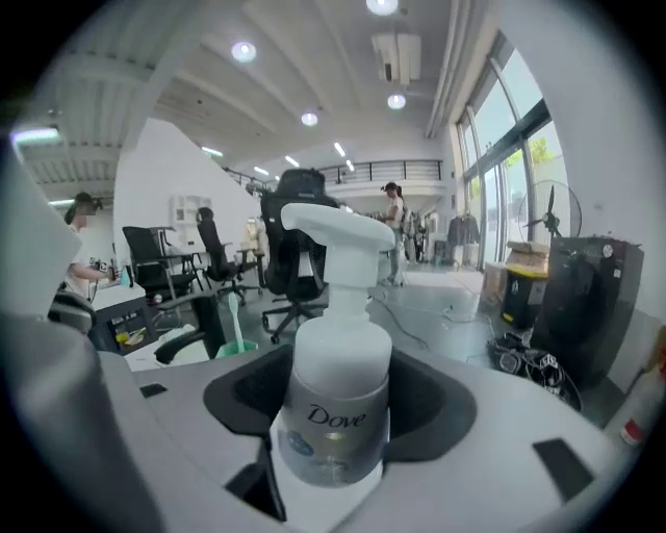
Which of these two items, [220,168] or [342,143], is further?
[342,143]

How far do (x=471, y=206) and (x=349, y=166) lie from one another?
4747 millimetres

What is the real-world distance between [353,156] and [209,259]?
6361mm

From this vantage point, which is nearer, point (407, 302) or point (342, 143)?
point (407, 302)

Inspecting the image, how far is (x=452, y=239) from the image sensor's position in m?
3.711

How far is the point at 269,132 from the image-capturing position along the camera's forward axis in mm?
5452

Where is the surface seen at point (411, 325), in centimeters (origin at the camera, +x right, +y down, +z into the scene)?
(67.5, 48.6, 135.6)

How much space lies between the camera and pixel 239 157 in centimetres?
635.7

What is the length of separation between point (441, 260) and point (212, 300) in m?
5.863

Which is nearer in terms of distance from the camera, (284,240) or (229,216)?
(284,240)

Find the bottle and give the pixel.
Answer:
(335,402)

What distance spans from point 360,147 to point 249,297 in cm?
660.8

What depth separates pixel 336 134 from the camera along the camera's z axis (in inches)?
206.58

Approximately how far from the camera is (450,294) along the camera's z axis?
210.7 centimetres

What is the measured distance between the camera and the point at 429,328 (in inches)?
50.52

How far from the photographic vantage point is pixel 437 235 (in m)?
5.027

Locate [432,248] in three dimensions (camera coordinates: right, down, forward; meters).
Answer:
(3.401, -0.891, 5.241)

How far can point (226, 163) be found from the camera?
6.651 m
